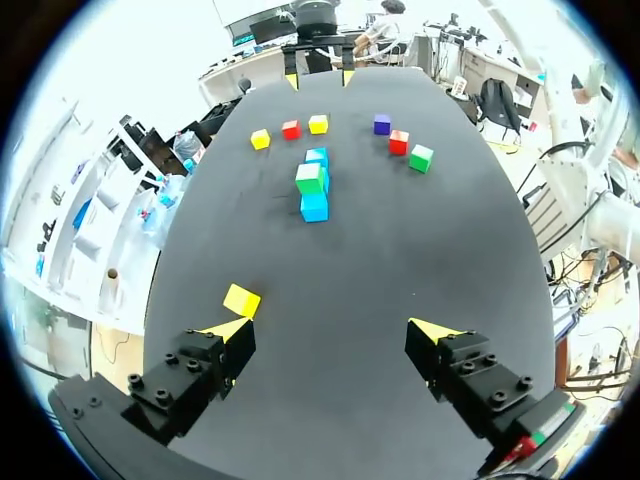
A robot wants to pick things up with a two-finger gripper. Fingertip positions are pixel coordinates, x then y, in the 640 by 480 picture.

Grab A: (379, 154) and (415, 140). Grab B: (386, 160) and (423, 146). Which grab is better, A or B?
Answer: A

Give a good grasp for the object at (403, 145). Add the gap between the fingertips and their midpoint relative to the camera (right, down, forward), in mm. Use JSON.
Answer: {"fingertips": [[384, 143], [412, 149]], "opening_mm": 51, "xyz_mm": [121, -172, 326]}

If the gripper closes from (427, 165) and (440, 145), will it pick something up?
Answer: No

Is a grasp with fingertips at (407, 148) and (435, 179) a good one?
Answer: No

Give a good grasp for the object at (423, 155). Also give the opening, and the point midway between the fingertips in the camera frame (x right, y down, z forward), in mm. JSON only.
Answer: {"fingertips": [[406, 156], [435, 169]], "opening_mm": 53, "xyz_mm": [149, -133, 301]}

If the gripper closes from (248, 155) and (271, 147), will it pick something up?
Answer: No

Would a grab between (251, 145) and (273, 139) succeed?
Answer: Yes

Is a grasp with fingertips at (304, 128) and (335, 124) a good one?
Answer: Yes

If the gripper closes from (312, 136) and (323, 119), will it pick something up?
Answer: Yes

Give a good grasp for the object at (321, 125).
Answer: [[307, 128], [332, 126]]

